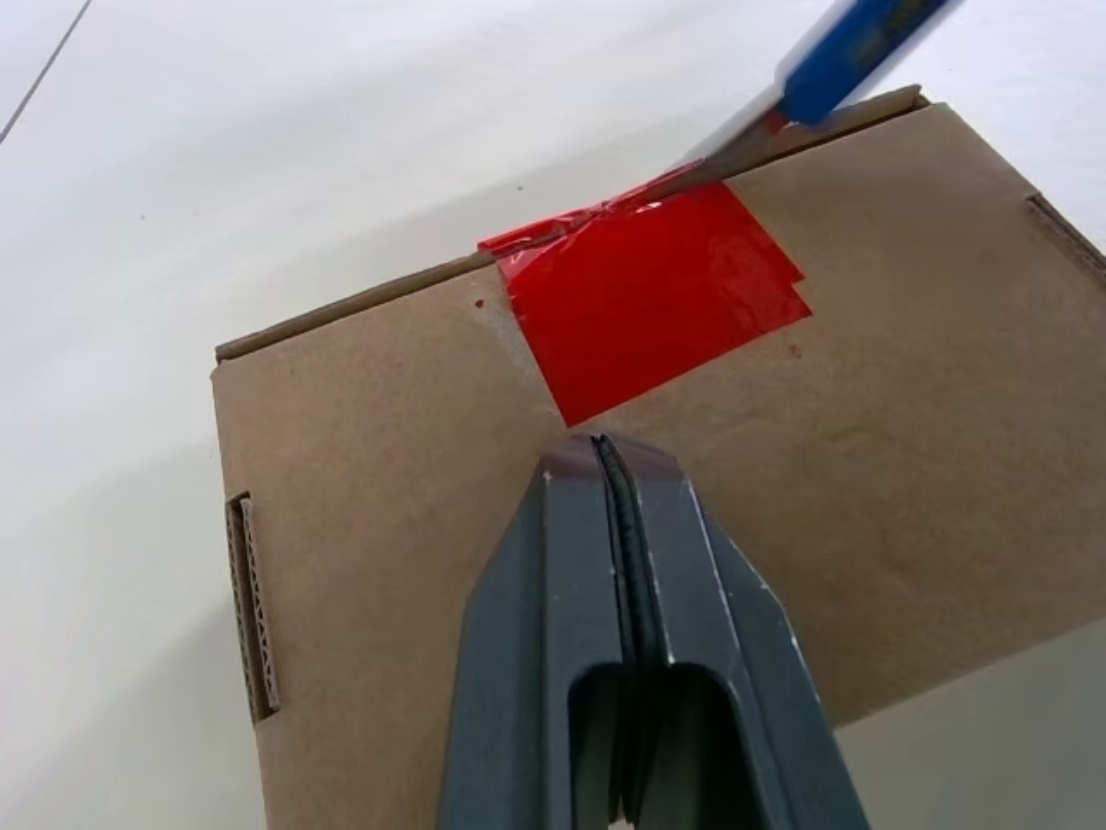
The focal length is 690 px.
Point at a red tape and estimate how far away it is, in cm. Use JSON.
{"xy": [640, 293], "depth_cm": 12.4}
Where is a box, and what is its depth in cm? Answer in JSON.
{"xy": [896, 448], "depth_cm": 10.1}
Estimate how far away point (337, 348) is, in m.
0.124
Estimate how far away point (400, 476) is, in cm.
10.9
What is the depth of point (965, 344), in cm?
10.9
